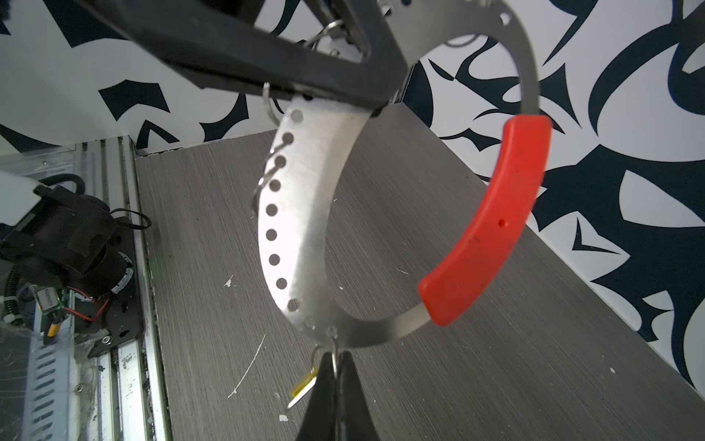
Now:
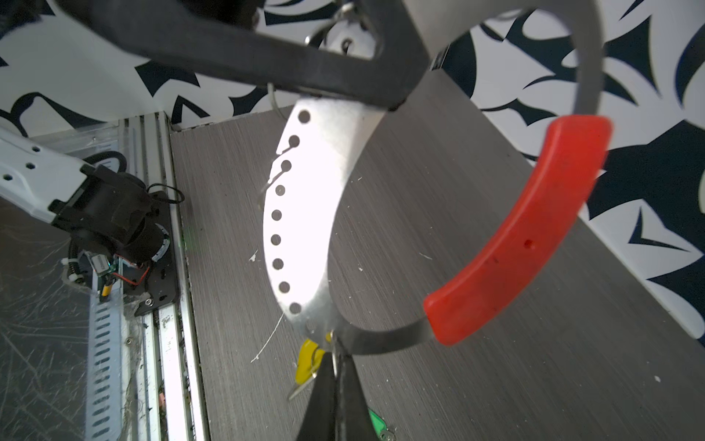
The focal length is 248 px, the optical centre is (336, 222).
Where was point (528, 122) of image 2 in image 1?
[480, 148]
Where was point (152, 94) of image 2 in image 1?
[116, 118]
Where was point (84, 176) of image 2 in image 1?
[37, 198]
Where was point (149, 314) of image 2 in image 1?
[106, 355]
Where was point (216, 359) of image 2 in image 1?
[187, 398]
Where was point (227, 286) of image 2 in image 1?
[199, 315]
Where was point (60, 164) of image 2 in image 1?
[11, 184]
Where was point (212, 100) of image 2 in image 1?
[182, 126]
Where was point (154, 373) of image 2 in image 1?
[111, 424]
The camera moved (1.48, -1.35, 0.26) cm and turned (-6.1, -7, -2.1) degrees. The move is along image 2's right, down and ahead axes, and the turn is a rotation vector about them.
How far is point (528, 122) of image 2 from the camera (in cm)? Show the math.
Same point in image 1: (480, 148)
Lens distortion: small
Corrected for the turn = (480, 148) rotated by (6.1, 7, 2.1) degrees = (534, 117)
Disparity in x = 534 - 528 = 6 px, too small to triangulate
Depth by eye ≈ 55.6 cm
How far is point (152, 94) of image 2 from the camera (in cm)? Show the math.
Same point in image 1: (116, 118)
Lens distortion: small, but non-square pixels can throw off triangulation
Depth by eye ≈ 52.2 cm
